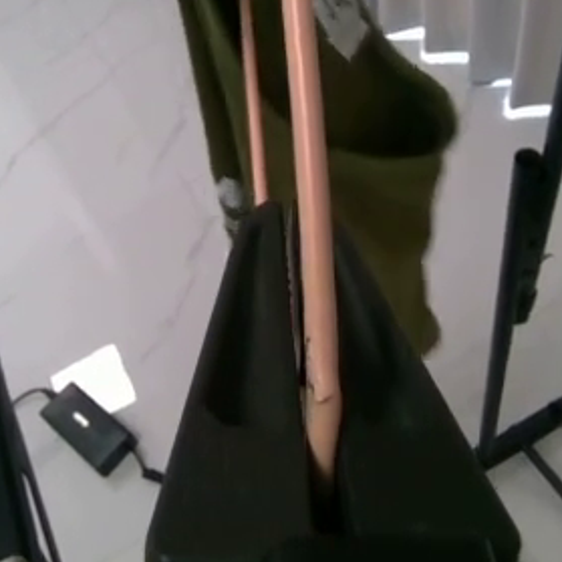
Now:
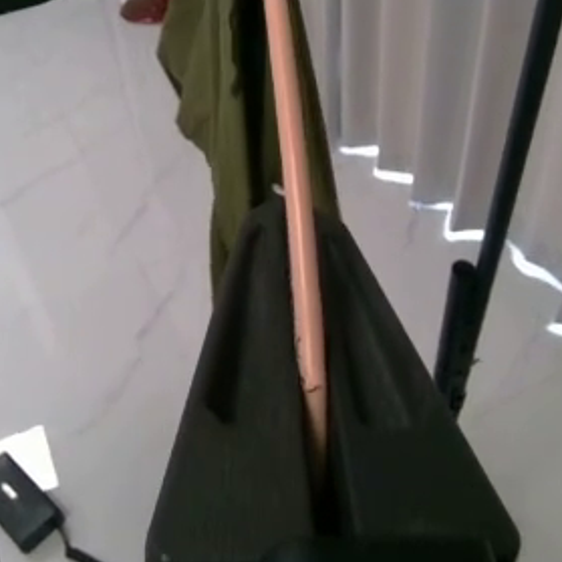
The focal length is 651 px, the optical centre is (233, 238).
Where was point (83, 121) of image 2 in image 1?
[110, 39]
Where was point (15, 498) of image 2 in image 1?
[87, 426]
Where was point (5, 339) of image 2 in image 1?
[59, 272]
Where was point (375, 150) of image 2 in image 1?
[421, 32]
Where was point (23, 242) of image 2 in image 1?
[65, 173]
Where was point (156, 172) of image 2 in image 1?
[190, 83]
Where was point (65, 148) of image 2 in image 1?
[95, 69]
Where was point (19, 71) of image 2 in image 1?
out of view
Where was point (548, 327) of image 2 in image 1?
out of view
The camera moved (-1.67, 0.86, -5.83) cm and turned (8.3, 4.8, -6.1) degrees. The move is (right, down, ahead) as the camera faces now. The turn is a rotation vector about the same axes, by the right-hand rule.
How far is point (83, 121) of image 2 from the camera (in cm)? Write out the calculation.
Match in image 1: (110, 39)
Lens distortion: small
Without the rotation = (110, 39) rotated by (-8.3, -4.8, 6.1) degrees = (74, 121)
Parallax in x = 74 − 83 = -9 px, too small to triangulate
Depth ≈ 228.1 cm
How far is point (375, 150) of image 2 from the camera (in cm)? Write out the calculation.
Match in image 1: (421, 32)
Lens distortion: small
Without the rotation = (421, 32) rotated by (-8.3, -4.8, 6.1) degrees = (373, 152)
Parallax in x = 373 − 375 = -2 px, too small to triangulate
Depth ≈ 199.7 cm
